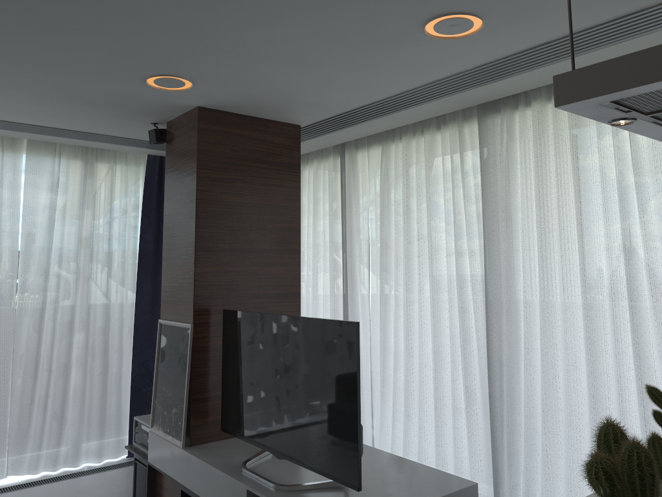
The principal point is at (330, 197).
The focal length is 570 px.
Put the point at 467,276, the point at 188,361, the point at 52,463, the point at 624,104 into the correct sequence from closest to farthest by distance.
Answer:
the point at 624,104 → the point at 188,361 → the point at 467,276 → the point at 52,463

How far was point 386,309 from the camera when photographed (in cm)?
425

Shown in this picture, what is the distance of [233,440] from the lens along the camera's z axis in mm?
3457

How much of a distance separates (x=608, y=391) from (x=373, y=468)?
1274 millimetres

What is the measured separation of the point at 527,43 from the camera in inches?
104

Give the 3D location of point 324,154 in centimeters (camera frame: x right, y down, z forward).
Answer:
(-6, -37, 502)

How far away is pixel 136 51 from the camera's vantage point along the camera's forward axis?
8.89 ft

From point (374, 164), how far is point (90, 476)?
126 inches

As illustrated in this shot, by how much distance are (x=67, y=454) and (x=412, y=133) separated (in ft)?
12.0

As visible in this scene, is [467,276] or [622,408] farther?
[467,276]

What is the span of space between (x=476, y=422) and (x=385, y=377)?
813mm

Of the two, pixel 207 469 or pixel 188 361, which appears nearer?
pixel 207 469

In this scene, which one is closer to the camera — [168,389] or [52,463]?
[168,389]

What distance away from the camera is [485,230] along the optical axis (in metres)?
3.60

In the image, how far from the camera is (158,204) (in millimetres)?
5120

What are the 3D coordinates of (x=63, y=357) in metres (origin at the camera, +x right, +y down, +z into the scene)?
(-2.11, 1.26, 4.50)

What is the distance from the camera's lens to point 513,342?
11.0 feet

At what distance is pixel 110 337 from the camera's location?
15.6ft

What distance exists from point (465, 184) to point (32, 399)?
3562mm

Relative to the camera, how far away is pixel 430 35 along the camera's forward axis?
2.54 m

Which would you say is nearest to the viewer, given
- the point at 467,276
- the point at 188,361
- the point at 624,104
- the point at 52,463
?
the point at 624,104

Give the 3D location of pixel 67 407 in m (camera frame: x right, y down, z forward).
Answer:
(-2.06, 1.64, 4.47)

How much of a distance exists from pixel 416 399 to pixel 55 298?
288cm
